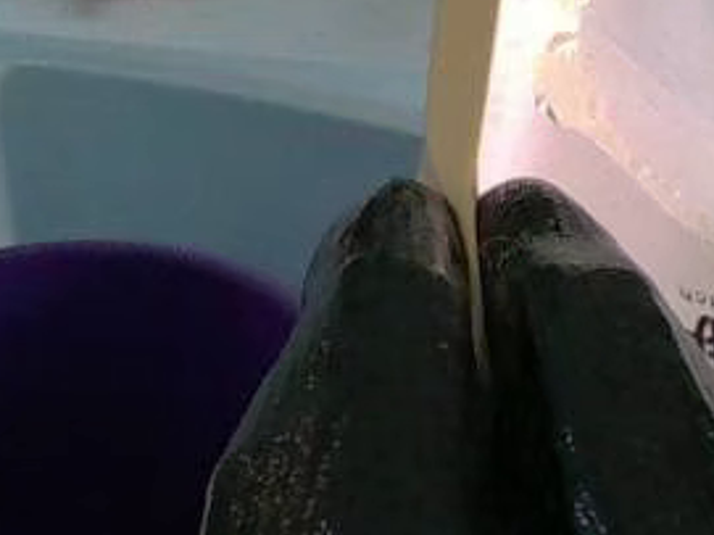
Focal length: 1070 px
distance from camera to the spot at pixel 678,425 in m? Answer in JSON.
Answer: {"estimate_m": 0.064}
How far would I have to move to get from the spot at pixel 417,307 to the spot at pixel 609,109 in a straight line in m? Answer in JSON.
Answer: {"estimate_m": 0.076}
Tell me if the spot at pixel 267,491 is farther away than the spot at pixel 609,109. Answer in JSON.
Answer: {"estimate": false}
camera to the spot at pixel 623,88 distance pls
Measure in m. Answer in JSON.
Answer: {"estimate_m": 0.140}
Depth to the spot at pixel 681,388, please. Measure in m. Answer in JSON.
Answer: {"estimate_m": 0.066}
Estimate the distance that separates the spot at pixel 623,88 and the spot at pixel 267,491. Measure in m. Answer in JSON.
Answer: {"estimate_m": 0.095}
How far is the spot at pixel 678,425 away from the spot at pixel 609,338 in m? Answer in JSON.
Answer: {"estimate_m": 0.007}
